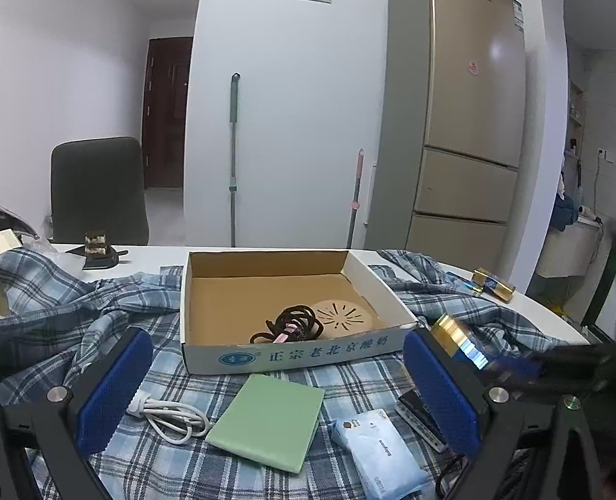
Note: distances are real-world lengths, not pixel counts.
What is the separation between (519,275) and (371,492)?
5.672ft

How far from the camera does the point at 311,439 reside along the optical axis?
0.637 feet

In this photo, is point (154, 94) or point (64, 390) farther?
point (154, 94)

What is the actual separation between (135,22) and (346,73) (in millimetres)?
3173

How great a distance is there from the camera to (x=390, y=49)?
1220mm

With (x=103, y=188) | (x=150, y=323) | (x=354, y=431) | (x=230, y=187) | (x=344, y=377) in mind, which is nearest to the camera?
(x=354, y=431)

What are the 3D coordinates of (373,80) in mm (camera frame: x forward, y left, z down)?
(1322, -346, -841)

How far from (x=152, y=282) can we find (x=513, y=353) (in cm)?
47.5

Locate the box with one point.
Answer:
(294, 353)

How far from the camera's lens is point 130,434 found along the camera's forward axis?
6.68 inches

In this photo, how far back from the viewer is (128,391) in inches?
3.10

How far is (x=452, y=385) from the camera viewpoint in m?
0.08

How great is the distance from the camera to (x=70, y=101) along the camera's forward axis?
1712mm

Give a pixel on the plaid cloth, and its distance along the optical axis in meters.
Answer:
(190, 491), 0.142 meters

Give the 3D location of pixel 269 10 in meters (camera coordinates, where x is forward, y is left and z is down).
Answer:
(1.112, 0.156, -1.151)

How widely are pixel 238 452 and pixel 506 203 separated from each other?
137.9 cm

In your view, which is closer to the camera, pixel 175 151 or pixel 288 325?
pixel 288 325

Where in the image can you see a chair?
(99, 191)

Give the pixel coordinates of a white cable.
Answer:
(171,415)

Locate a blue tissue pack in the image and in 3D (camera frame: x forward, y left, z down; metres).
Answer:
(377,456), at (0.165, -0.050, 0.139)

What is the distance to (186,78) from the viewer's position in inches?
129.69

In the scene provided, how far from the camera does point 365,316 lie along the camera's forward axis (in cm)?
34.6
